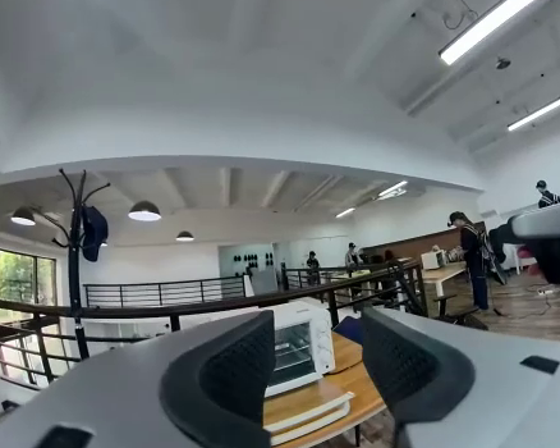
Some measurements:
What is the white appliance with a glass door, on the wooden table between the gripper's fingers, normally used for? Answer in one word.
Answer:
Cooking
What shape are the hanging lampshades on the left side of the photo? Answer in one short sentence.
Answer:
They are rounded like domes.
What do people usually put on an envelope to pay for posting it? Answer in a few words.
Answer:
A postage stamp
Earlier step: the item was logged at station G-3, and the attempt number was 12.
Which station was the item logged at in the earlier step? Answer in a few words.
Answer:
Station G-3
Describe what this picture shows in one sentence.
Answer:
A gripper with two dark fingers faces a white toaster oven on a wooden table, in a large white room with railings, hanging lamps and several people in the background.
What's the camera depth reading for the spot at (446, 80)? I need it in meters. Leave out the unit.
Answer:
1.64
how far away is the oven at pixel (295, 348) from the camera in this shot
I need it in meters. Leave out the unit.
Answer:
0.74
